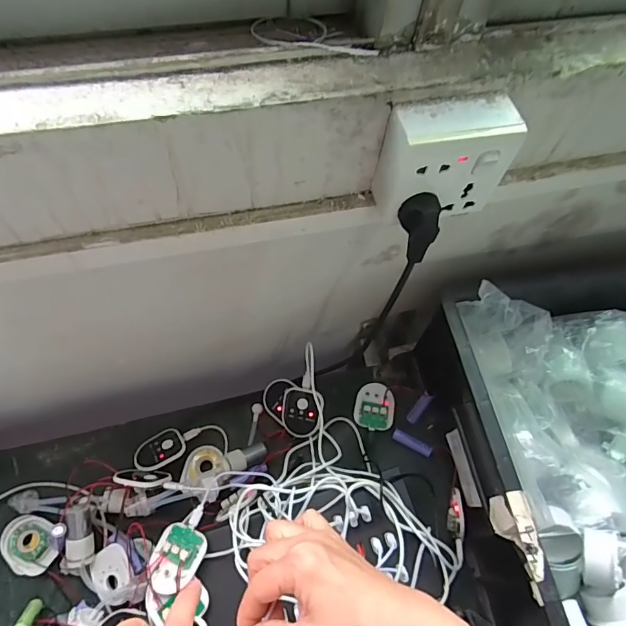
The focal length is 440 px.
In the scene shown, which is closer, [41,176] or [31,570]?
[41,176]

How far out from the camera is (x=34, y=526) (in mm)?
498

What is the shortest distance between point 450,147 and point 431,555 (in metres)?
0.383

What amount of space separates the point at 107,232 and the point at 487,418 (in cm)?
37.0

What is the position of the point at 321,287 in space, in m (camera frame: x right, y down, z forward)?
(0.010, -0.030, 0.510)

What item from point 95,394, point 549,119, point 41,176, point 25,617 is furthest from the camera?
point 95,394

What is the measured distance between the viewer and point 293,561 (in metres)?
0.276

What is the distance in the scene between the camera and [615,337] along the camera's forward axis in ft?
1.679

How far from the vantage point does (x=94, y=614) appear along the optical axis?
18.02 inches

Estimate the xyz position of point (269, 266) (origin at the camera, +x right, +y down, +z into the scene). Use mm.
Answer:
(-43, -46, 433)

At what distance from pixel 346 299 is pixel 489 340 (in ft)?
0.567

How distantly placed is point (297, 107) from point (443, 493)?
0.459 metres

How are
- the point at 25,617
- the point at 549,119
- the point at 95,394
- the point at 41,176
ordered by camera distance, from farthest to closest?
the point at 95,394 → the point at 25,617 → the point at 549,119 → the point at 41,176

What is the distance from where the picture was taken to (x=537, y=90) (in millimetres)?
326

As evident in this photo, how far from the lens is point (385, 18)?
290 millimetres

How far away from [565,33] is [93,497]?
63.9cm

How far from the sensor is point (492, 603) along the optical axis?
47.2 centimetres

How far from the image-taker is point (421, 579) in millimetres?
431

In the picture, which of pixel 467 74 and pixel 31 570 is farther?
pixel 31 570

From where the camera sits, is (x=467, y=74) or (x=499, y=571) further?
(x=499, y=571)

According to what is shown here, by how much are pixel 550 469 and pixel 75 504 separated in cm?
50.1

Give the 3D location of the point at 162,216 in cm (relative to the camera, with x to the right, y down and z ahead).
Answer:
(-11.7, -7.5, 34.2)

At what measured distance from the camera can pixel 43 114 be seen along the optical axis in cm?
26.0
